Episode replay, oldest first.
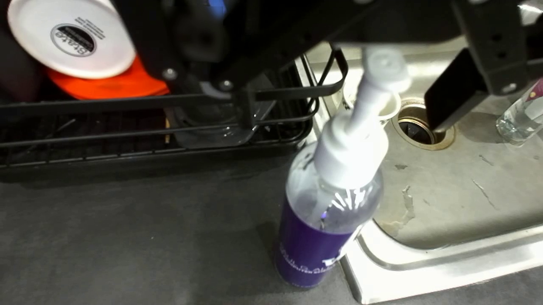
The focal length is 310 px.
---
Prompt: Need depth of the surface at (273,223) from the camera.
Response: 314 mm

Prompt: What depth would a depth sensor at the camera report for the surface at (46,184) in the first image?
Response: 324 mm

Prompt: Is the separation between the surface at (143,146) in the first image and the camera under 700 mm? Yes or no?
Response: yes

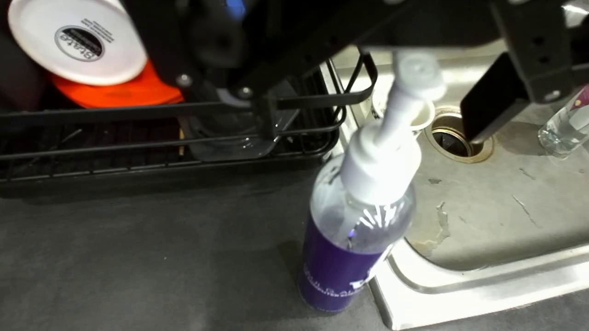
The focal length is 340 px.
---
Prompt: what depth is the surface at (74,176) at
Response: 318 mm

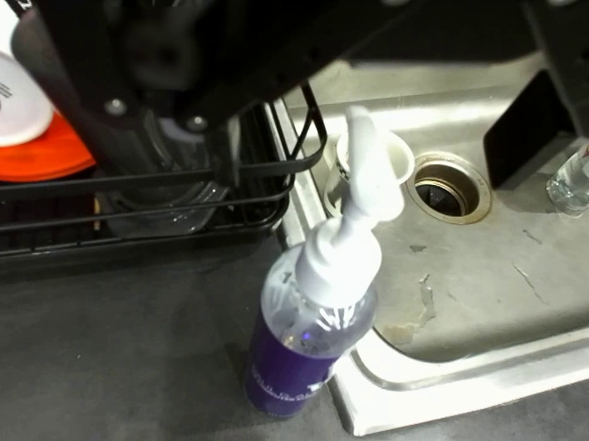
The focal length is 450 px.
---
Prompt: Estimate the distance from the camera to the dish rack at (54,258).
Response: 334 mm

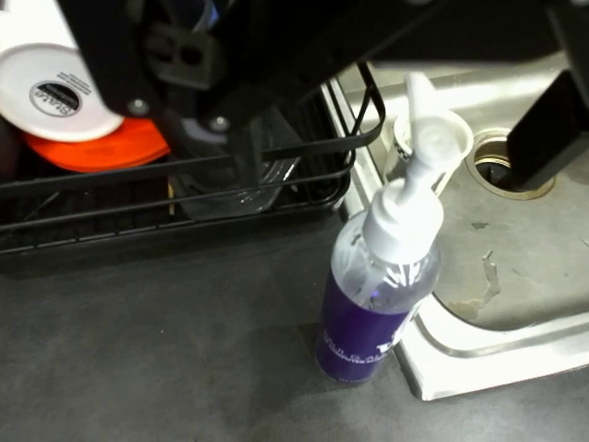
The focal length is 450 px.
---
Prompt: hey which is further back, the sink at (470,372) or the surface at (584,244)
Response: the surface at (584,244)

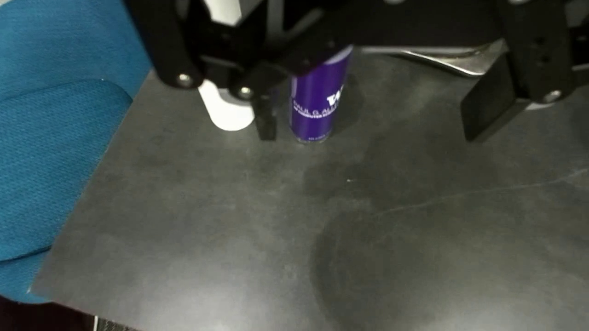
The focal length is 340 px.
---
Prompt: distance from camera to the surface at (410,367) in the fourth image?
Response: 325 mm

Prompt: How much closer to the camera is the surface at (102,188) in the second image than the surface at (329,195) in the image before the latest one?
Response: 56 mm

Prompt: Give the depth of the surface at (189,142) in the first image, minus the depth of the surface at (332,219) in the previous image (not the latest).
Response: -64 mm

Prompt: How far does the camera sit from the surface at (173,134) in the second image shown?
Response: 355 mm

